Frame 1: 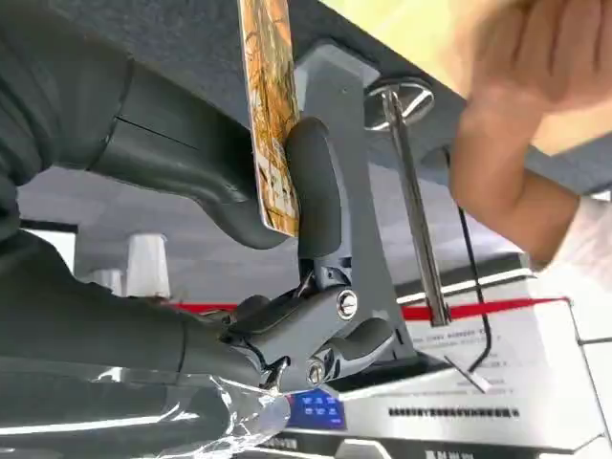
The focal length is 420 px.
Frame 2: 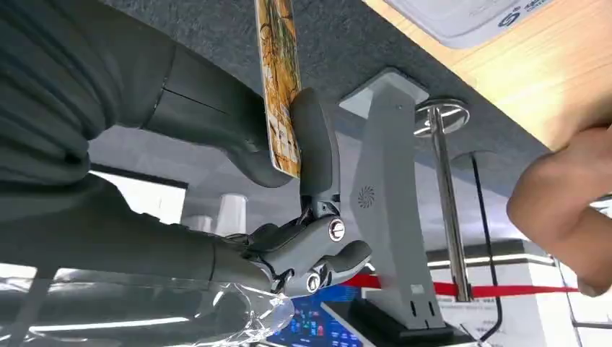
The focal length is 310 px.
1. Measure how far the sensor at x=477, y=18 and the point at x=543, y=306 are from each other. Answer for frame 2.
About 572 centimetres, straight-line.
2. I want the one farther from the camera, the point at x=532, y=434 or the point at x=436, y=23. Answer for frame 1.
That would be the point at x=532, y=434.
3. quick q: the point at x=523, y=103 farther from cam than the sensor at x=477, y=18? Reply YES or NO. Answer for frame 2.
YES
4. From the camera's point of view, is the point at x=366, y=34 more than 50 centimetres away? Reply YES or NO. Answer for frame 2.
YES
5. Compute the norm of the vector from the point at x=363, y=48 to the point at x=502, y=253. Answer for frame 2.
About 492 centimetres apart.
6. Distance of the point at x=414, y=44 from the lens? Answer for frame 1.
Roughly 31 centimetres from the viewpoint.
